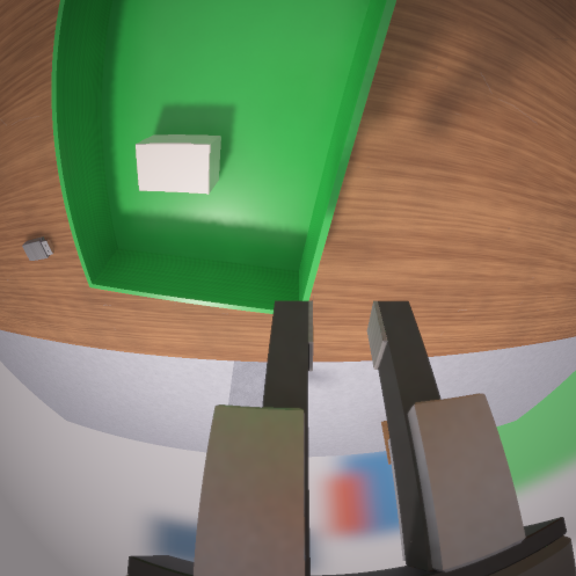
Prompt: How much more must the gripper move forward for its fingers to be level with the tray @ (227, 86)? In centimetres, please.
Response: 7.7cm.

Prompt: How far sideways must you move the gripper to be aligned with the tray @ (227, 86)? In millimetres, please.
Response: Left: 54mm.

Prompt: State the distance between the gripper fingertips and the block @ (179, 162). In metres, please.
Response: 0.107m.

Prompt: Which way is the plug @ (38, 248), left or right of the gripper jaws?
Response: Left.

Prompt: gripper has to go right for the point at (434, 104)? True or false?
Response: True.

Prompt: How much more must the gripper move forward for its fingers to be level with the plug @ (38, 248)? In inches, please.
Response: 2.6in.

